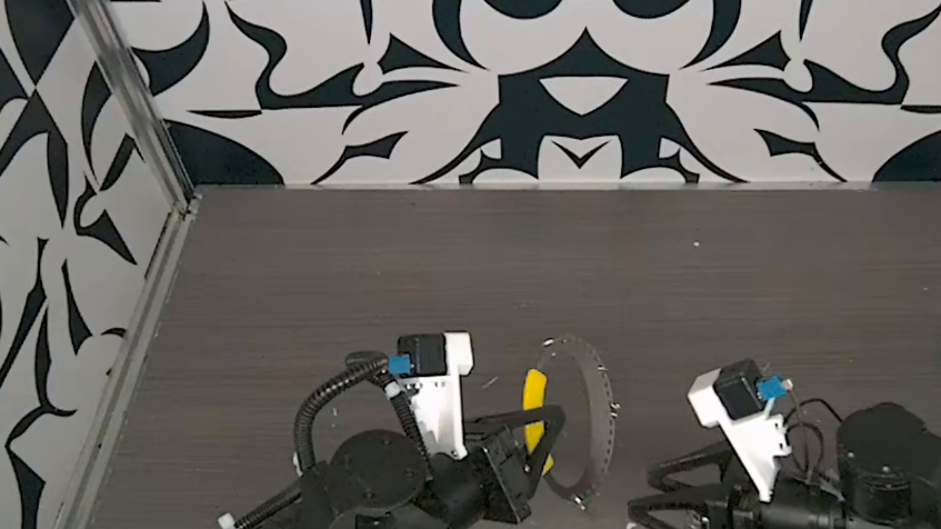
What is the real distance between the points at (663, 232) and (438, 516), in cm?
73.3
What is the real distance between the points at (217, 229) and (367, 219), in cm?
22.6
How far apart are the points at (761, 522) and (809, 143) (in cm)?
77.4
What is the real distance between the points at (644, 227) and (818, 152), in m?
0.28
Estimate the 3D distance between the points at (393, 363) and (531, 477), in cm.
13.6
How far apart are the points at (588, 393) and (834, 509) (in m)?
0.21
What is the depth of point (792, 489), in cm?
59.0
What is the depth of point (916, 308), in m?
1.12
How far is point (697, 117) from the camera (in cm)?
118.8
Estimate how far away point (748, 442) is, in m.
0.59
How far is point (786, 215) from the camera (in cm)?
122.6
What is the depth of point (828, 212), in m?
1.25
